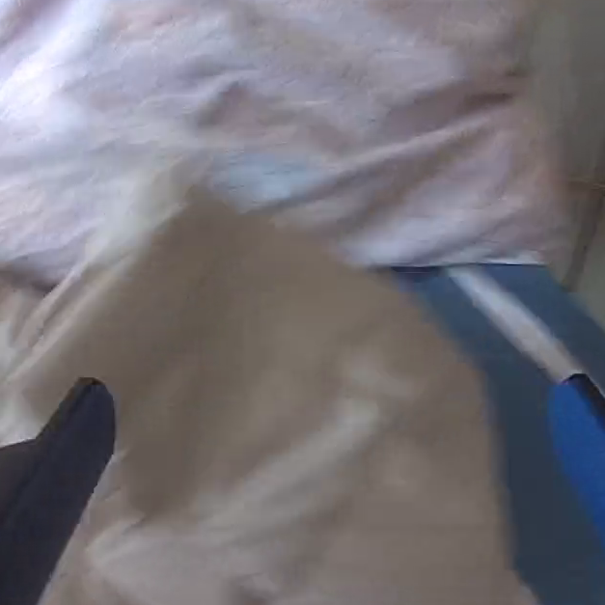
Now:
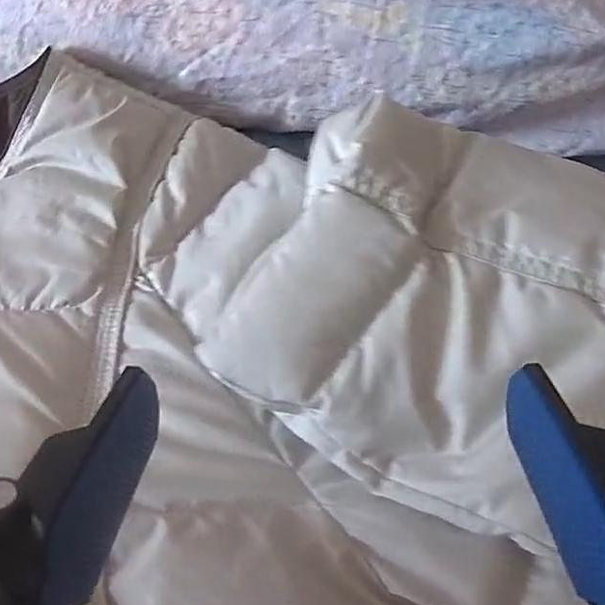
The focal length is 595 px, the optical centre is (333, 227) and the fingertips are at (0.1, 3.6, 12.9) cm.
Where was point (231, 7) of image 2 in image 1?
[33, 194]
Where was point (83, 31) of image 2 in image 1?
out of view
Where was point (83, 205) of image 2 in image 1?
out of view
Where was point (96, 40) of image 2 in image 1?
out of view
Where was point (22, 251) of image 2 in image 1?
out of view
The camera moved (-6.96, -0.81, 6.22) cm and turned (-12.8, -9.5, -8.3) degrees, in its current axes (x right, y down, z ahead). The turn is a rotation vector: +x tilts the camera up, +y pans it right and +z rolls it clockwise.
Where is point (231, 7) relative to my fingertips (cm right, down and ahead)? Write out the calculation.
In image 1: (33, 194)
Lens distortion: too large to triangulate
Depth: about 28.7 cm
Right of the camera: about -5.3 cm
Down from the camera: about -11.3 cm
From the fingertips = (right, down, depth) - fingertips = (-5.3, -11.3, 28.7) - (0.1, 3.6, 12.9) = (-5.4, -14.9, 15.8) cm
If I closed now, would that point be between the fingertips? no
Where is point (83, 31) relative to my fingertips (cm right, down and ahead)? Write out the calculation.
In image 1: out of view, so can't triangulate
Depth: about 29.3 cm
Right of the camera: about -13.7 cm
Down from the camera: about -10.8 cm
From the fingertips = (right, down, depth) - fingertips = (-13.7, -10.8, 29.3) - (0.1, 3.6, 12.9) = (-13.8, -14.4, 16.4) cm
If I closed now, would that point be between the fingertips? no
